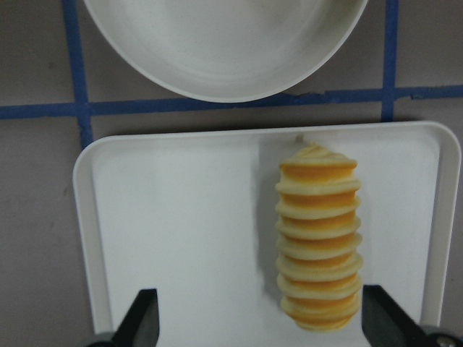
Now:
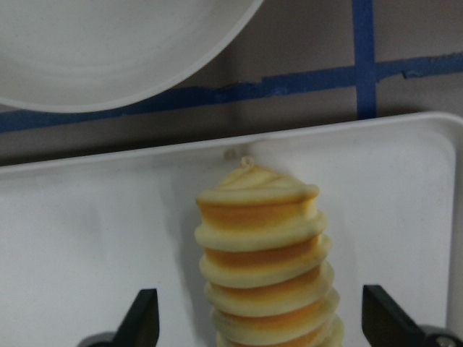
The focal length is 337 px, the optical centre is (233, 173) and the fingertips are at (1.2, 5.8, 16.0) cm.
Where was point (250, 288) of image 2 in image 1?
[314, 219]
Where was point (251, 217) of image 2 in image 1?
[319, 175]
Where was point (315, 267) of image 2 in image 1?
[353, 210]
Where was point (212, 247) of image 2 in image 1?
[292, 193]
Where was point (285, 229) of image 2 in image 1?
[339, 183]
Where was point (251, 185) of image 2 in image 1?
[319, 156]
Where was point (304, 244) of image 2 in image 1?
[348, 194]
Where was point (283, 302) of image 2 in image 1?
[333, 230]
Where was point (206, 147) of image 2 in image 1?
[288, 131]
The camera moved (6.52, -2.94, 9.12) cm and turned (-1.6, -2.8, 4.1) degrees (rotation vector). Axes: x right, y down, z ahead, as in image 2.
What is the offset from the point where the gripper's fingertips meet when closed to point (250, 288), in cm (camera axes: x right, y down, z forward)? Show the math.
In image 1: (314, 219)
Lens distortion: small
Corrected for the turn = (314, 219) rotated by (1.6, 2.8, -4.1) degrees = (334, 203)
Parallax in y = 203 − 288 = -85 px
Pixels from centre = 203 − 173 = 30 px
Depth = (focal length × move down − pixels from centre × move ahead) ÷ parallax = (337 × (-2.94) − 30 × 9.12) ÷ (-85) = (-990.78 − 273.6) ÷ (-85) = -1264.38 ÷ (-85) = 14.9 cm
Right of the camera = (x − centre x) × depth ÷ focal length = (250 − 233) × 14.9 ÷ 337 = 0.8 cm
Down from the camera = (y − centre y) × depth ÷ focal length = (288 − 173) × 14.9 ÷ 337 = 5.1 cm
Offset = (right, down, depth) − fingertips = (0.8, 5.1, 14.9) − (1.2, 5.8, 16.0) = (-0.4, -0.7, -1.1) cm
Between the fingers? yes
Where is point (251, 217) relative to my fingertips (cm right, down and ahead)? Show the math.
In image 1: (319, 175)
Lens distortion: small
Corrected for the turn = (319, 175) rotated by (1.6, 2.8, -4.1) degrees = (336, 159)
Parallax in x = 336 − 251 = 85 px
Pixels from centre = 336 − 233 = 103 px
Depth = (focal length × move right − pixels from centre × move ahead) ÷ parallax = (337 × 6.52 − 103 × 9.12) ÷ 85 = (2197.24 − 939.36) ÷ 85 = 1257.88 ÷ 85 = 14.8 cm
Right of the camera = (x − centre x) × depth ÷ focal length = (251 − 233) × 14.8 ÷ 337 = 0.8 cm
Down from the camera = (y − centre y) × depth ÷ focal length = (217 − 173) × 14.8 ÷ 337 = 1.9 cm
Offset = (right, down, depth) − fingertips = (0.8, 1.9, 14.8) − (1.2, 5.8, 16.0) = (-0.4, -3.9, -1.2) cm
Between the fingers? no
